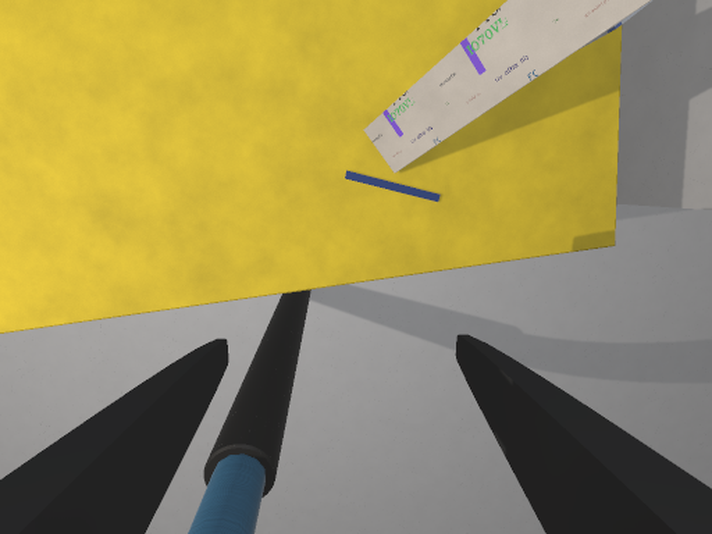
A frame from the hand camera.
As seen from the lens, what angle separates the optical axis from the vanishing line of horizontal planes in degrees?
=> 77°
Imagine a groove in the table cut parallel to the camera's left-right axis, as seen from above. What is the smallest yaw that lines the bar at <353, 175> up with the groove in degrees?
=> 14°
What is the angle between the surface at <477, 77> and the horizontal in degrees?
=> 47°
